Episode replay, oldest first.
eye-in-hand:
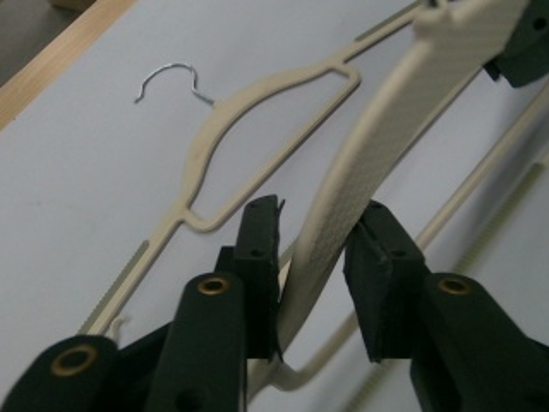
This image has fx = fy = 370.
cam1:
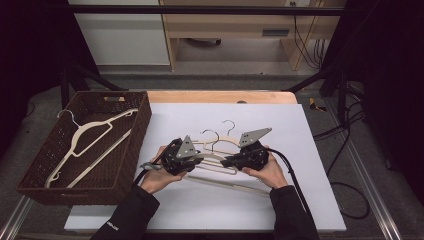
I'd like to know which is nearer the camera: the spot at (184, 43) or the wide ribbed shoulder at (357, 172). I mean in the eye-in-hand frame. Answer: the wide ribbed shoulder at (357, 172)
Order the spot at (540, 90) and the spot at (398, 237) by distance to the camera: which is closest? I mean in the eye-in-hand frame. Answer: the spot at (398, 237)
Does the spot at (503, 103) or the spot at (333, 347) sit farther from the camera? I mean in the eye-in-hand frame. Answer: the spot at (503, 103)
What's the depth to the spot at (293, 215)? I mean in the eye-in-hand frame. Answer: approximately 21.4 cm
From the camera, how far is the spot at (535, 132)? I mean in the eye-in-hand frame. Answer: approximately 20.8 cm
